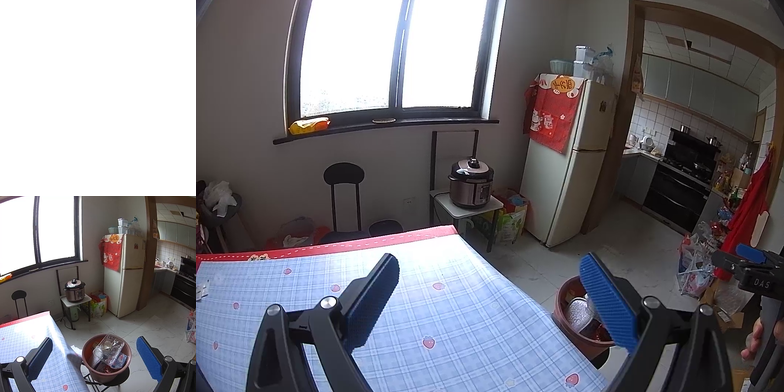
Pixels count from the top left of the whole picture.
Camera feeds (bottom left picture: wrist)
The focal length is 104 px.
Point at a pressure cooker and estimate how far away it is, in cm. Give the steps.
Position in the image: (74, 292)
Edges: (74, 278), (74, 302)
Apparent span = 302 - 278 = 24 px
Actual span ≈ 32.5 cm
Depth = focal length * actual span / apparent span = 104 * 32.5 / 24 = 140.8 cm
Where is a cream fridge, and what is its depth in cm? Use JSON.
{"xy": [125, 274], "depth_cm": 137.1}
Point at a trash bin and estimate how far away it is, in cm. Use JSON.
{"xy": [125, 360], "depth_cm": 48.5}
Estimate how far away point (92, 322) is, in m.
1.75
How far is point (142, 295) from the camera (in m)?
1.81
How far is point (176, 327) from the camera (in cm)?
149.8
